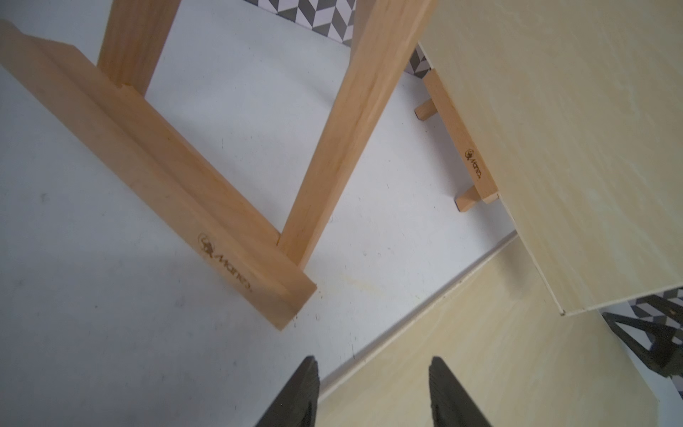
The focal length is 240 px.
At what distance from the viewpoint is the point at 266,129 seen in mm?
235

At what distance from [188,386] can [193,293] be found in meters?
0.048

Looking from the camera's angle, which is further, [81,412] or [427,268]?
[427,268]

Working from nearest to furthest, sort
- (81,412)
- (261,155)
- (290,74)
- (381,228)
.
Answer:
1. (81,412)
2. (261,155)
3. (381,228)
4. (290,74)

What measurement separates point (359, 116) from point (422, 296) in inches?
7.41

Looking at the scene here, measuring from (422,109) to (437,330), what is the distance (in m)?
0.313

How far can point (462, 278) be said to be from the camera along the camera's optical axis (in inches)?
10.83

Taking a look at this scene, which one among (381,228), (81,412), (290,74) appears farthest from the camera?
(290,74)

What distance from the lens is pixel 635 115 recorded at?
0.184m

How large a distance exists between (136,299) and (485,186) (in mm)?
328

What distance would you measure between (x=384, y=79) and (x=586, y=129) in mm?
219

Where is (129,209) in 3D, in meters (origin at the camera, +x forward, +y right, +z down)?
(0.155, -0.145, -0.007)

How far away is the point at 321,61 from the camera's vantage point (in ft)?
1.128

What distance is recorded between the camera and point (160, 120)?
0.142 m

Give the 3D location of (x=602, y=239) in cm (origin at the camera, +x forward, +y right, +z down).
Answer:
(20.6, 21.6, 1.4)

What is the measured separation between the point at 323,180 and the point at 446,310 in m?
0.197

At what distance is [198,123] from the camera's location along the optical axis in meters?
0.203

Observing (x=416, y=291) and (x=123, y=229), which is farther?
(x=416, y=291)

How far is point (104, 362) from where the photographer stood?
0.123 m

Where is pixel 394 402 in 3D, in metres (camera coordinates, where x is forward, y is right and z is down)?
(0.184, 0.032, 0.131)

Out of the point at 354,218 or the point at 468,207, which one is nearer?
the point at 354,218

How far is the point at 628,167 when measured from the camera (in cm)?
19.0

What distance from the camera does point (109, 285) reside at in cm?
13.6
